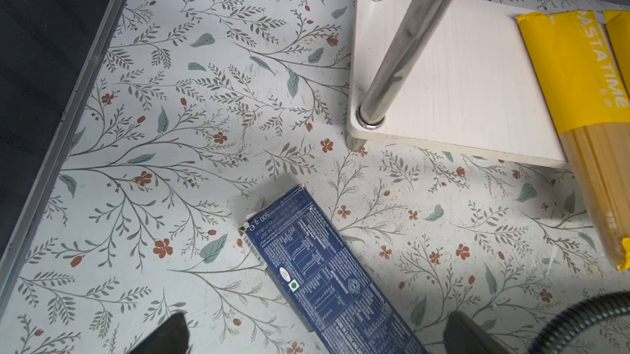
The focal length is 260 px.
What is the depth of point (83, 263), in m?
0.26
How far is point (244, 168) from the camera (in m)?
0.30
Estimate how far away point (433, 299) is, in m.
0.29
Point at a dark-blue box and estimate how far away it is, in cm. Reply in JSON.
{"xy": [337, 301], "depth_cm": 24.6}
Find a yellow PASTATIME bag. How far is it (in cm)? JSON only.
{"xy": [605, 147], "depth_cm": 26.1}
